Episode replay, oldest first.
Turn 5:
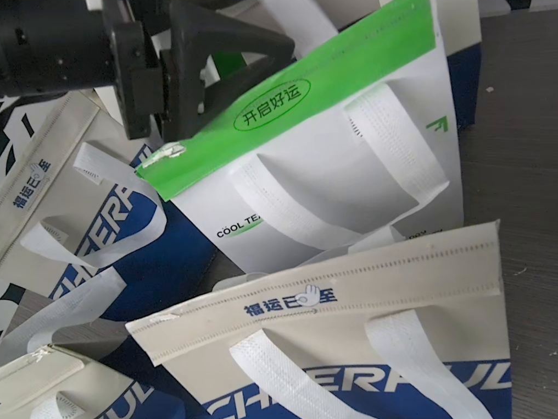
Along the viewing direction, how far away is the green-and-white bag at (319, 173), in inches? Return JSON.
{"answer_in": 9.4}

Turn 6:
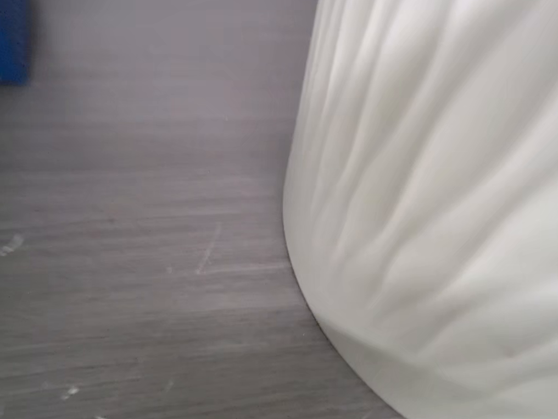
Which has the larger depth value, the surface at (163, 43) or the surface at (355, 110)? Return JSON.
{"answer": "surface at (163, 43)"}

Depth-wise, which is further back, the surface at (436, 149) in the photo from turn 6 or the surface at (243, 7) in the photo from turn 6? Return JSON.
{"answer": "surface at (243, 7) in the photo from turn 6"}

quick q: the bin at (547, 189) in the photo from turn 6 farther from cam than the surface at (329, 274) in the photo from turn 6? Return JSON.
{"answer": false}

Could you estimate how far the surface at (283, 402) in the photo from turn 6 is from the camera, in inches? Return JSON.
{"answer_in": 5.8}

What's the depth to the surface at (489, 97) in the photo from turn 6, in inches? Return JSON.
{"answer_in": 3.0}

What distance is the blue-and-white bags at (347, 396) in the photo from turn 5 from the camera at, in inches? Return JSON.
{"answer_in": 8.8}

